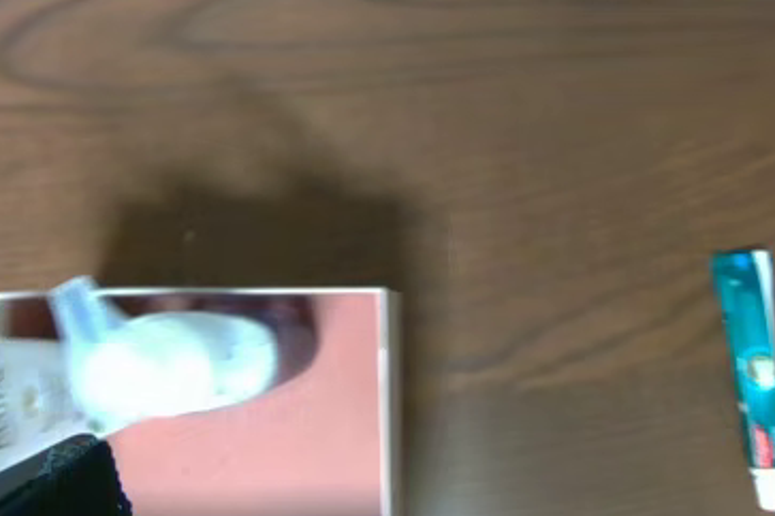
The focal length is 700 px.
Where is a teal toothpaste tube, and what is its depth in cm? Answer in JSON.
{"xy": [744, 282], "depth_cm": 40.3}
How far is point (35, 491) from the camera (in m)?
0.078
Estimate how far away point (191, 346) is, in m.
0.294
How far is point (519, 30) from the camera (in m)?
0.431
